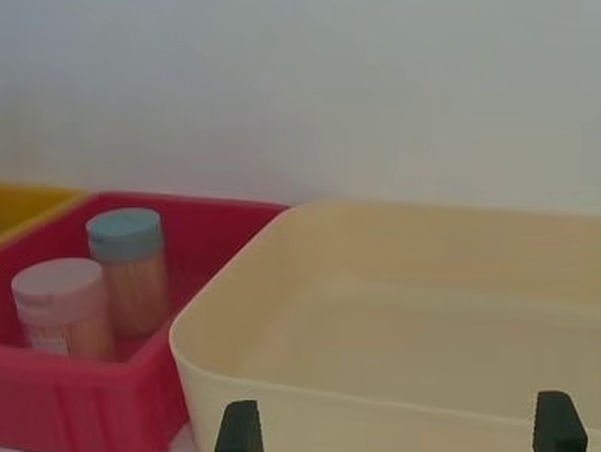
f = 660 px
**Am I right that the point at (x=104, y=357) is closer to the camera than the point at (x=4, y=327), or not?**
Yes

**please estimate depth for the point at (x=118, y=35)
Use millimetres. Number only.**
531

**How far from the camera would you say the point at (x=287, y=382) is, in millimetres? Number only.**
387

**please estimate depth for the point at (x=267, y=158)
Use millimetres. Number only.**
521

**If I'm looking through this camera, how far away is the point at (x=404, y=323), in millimetres? Number only.**
429

